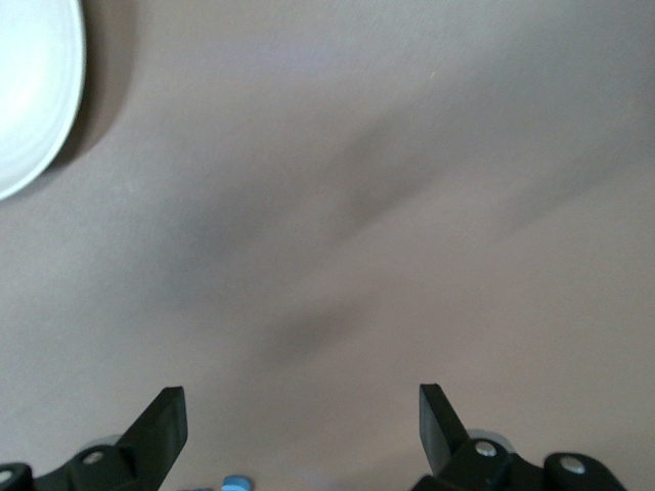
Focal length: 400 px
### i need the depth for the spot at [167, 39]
19.6 cm or so.

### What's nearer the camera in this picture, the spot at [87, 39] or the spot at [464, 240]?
The spot at [87, 39] sits closer.

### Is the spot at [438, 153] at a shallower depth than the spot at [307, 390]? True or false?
true

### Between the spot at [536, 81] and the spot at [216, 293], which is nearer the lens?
The spot at [536, 81], I think.

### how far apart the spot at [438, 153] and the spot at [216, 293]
Looks like 16.2 cm.

